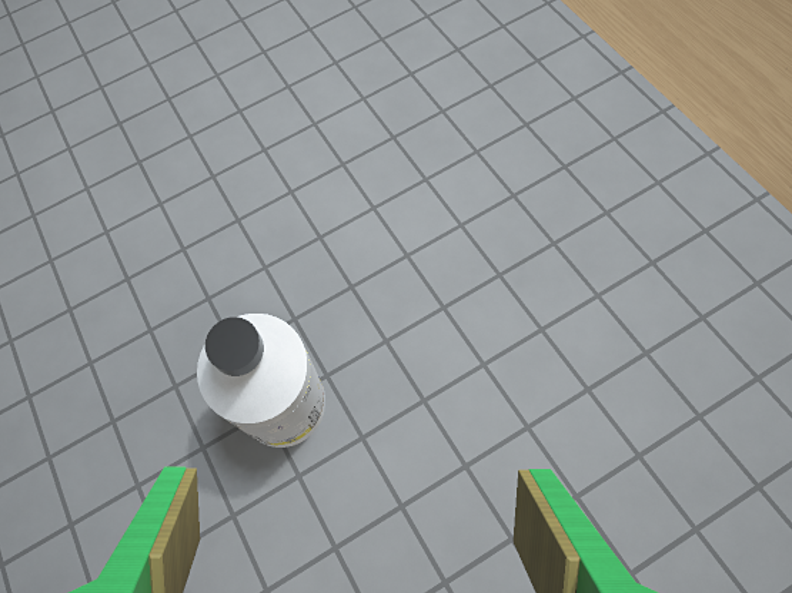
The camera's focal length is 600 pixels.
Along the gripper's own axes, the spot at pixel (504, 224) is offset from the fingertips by 14.5 cm to the right, 0.5 cm up and 39.2 cm forward.
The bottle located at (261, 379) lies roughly 20.8 cm from the fingertips.
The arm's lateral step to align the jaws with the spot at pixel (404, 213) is 6.0 cm to the right.
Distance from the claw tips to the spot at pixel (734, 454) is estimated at 41.5 cm.
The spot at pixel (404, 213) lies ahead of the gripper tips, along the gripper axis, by 40.8 cm.
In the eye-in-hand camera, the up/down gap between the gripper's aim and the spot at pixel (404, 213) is 1.3 cm up.
